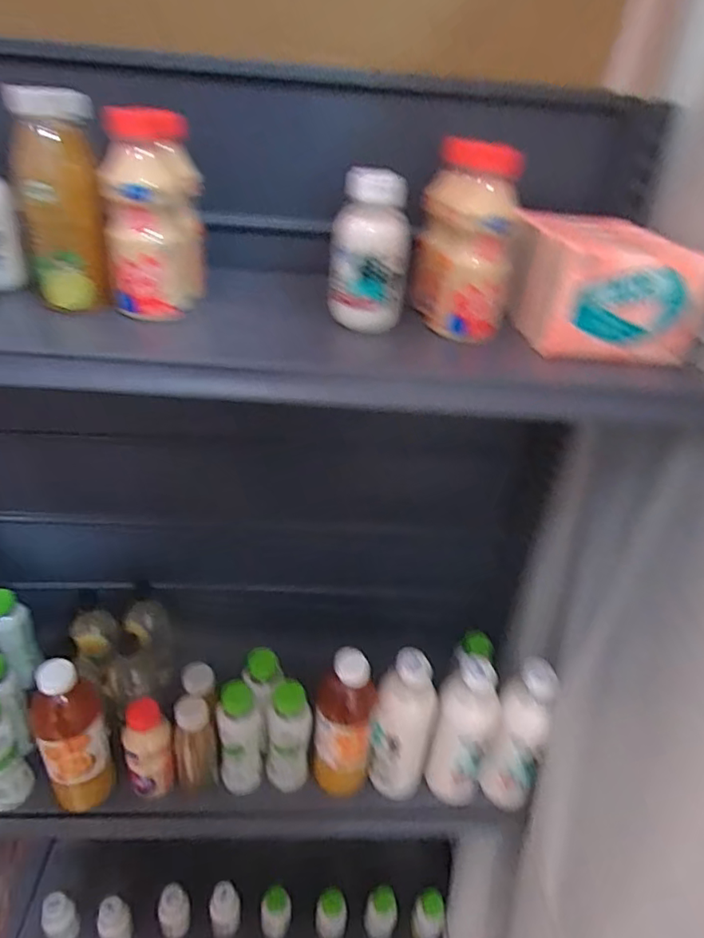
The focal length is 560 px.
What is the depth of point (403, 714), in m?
0.756
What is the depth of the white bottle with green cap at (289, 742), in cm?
80.9
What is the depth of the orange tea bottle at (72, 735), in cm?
73.4
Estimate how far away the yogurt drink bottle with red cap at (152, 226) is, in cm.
49.2
